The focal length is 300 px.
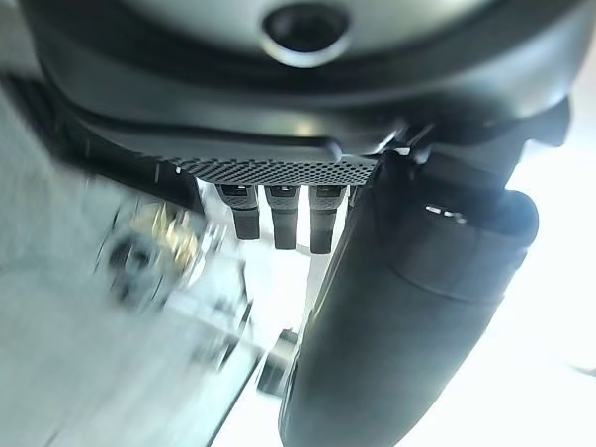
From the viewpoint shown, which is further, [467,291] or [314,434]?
[314,434]

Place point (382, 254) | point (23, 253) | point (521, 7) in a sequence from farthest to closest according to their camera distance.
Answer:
point (23, 253), point (382, 254), point (521, 7)

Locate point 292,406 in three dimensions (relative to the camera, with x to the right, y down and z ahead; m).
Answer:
(-0.002, 0.053, 0.084)

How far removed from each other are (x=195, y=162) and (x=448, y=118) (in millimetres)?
60

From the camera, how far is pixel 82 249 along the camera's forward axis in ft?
2.940

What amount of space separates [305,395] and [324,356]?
1.3 centimetres

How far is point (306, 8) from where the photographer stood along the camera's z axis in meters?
0.044

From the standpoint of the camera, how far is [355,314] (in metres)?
0.070

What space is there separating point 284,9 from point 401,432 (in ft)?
0.316

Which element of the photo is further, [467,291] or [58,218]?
[58,218]

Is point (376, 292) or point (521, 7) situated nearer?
point (521, 7)

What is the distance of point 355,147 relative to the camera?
2.48 inches

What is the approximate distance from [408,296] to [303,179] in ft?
0.174

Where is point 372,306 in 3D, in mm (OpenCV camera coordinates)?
(17, 19, 67)

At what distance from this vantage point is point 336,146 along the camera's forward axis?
0.208ft

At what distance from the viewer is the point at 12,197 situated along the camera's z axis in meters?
0.695

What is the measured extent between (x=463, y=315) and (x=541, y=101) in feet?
0.138

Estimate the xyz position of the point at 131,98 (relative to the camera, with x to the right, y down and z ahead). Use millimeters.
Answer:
(-29, -22, 56)

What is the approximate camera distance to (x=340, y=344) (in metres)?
0.075

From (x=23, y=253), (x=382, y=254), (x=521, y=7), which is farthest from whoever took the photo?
(x=23, y=253)

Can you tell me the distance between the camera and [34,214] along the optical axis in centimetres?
75.0

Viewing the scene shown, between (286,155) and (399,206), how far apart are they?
0.027 meters

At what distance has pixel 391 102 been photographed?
0.175 ft
